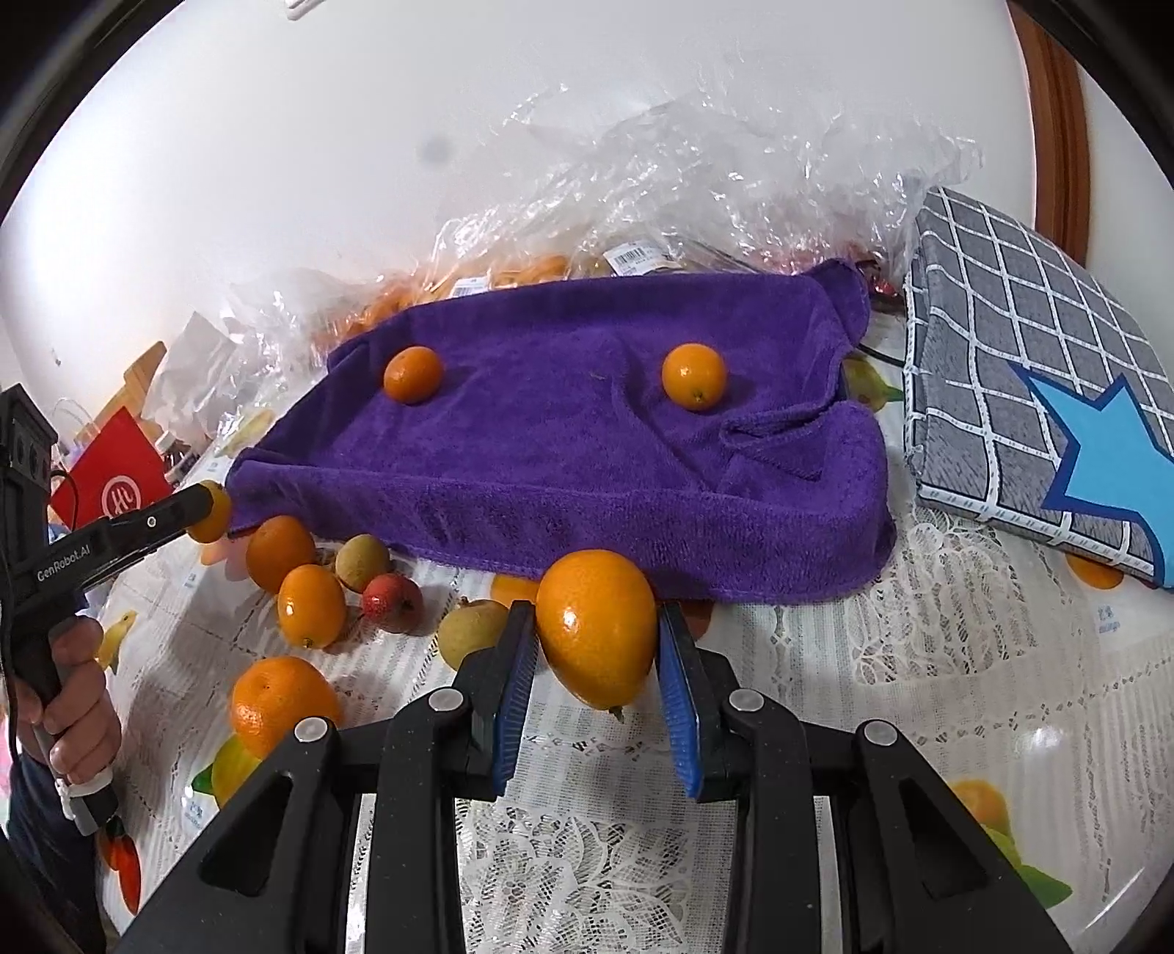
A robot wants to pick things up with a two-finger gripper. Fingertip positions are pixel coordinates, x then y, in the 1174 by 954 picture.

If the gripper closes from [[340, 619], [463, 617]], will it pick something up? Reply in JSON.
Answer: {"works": false, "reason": "blocked"}

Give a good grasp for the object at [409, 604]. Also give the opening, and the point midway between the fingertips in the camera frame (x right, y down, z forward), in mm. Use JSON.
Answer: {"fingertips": [[378, 659], [417, 564]], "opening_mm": 44, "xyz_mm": [-77, 44, 161]}

